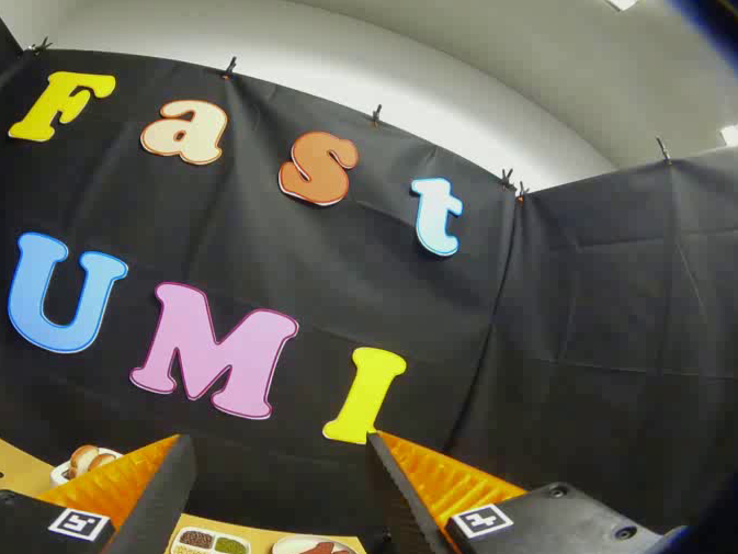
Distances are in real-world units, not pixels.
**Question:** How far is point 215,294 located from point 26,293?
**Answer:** 509mm

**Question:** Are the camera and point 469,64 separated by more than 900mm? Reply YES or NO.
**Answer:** YES

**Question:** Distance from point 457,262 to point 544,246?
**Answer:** 332mm

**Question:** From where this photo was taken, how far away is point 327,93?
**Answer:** 1243mm

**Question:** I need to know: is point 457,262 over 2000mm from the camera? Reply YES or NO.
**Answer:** NO

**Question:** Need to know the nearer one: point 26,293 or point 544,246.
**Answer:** point 26,293

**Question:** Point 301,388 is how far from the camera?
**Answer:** 808mm

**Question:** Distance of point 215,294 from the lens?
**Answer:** 766mm

